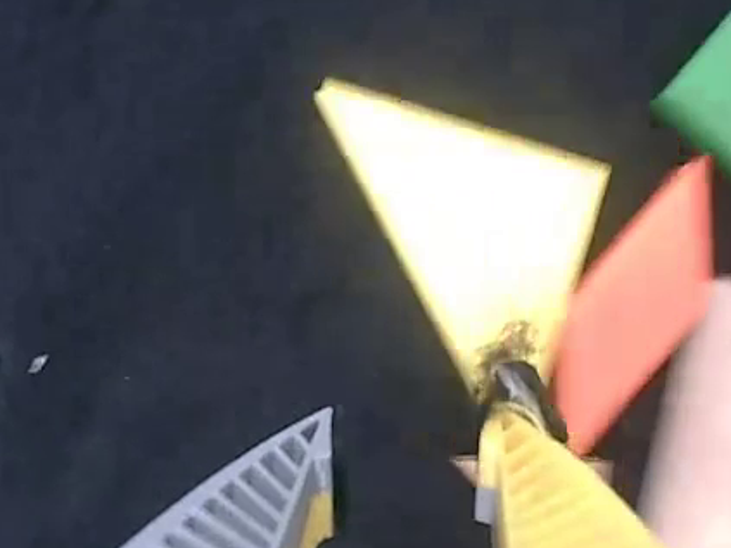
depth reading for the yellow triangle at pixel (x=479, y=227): 17.8 cm
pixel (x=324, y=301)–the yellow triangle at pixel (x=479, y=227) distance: 4.0 cm
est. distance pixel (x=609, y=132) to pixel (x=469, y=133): 3.3 cm
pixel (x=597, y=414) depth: 18.0 cm
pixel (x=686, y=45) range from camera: 18.7 cm
